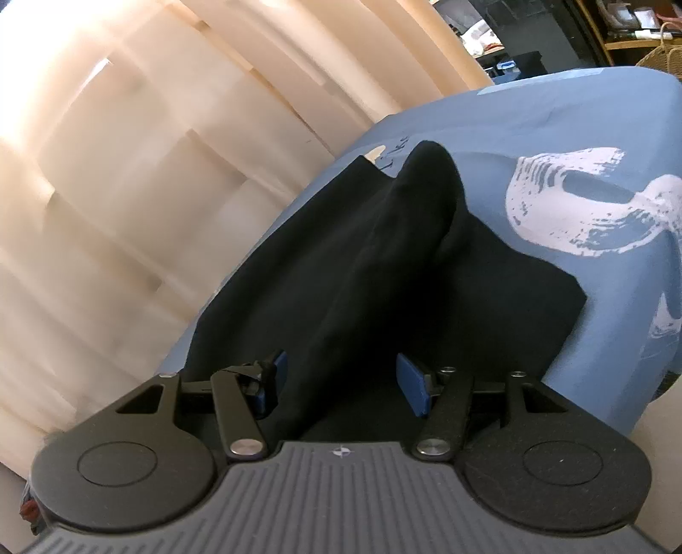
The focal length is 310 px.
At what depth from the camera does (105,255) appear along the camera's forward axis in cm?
59.5

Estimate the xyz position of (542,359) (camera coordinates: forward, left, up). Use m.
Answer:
(0.107, -0.081, -0.031)

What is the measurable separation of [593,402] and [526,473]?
6.6cm

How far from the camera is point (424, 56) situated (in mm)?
593

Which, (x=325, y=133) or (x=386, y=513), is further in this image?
(x=325, y=133)

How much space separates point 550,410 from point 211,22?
86.9 centimetres

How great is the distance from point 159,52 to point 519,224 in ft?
2.567

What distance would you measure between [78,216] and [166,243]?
0.234m

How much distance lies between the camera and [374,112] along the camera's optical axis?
2.301ft

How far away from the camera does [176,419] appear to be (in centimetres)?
6.6

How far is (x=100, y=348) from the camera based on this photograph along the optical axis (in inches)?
25.11

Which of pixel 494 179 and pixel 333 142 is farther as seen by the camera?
pixel 333 142

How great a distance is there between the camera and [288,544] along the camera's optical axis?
0.034m

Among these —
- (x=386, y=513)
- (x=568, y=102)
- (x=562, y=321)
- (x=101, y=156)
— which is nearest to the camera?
(x=386, y=513)

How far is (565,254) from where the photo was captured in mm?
129

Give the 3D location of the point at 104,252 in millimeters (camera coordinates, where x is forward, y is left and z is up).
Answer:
(593, 532, 70)

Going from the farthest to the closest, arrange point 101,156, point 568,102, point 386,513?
1. point 101,156
2. point 568,102
3. point 386,513

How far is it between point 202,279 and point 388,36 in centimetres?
70.6

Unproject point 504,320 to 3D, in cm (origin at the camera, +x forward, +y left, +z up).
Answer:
(12.2, -7.0, -1.6)

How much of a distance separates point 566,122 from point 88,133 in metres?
0.830

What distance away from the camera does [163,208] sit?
629mm

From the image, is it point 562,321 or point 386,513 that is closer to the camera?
point 386,513

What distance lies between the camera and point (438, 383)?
9.2 cm
